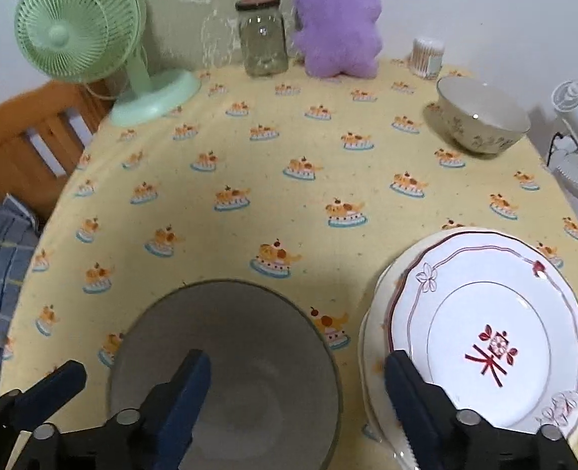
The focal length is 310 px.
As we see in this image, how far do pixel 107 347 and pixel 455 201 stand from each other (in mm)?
371

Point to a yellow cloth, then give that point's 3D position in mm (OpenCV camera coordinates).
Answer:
(249,212), at (-39, -22, 302)

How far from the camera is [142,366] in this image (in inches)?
5.73

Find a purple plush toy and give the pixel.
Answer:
(337, 29)

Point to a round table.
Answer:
(299, 172)

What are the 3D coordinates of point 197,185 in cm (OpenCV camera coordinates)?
(-10.2, -5.7, 33.5)

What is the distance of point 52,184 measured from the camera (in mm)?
718

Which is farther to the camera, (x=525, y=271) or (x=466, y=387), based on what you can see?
(x=525, y=271)

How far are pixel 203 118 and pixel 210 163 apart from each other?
113mm

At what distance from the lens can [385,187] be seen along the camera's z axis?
310 mm

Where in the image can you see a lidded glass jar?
(263, 39)

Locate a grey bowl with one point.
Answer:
[226, 383]

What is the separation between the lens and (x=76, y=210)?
339mm

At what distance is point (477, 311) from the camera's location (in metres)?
0.197

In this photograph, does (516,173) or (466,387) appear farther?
(516,173)

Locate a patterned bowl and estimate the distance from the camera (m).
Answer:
(483, 122), 0.268 m

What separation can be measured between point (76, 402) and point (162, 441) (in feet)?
0.750

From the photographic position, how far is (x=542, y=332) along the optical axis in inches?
6.96

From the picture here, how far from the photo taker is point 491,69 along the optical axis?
504mm

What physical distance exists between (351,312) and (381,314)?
0.048 m

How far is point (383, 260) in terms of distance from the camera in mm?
259

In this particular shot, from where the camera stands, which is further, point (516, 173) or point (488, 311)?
point (516, 173)

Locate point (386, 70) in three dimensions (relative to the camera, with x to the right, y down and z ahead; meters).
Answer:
(0.170, -0.302, 0.483)
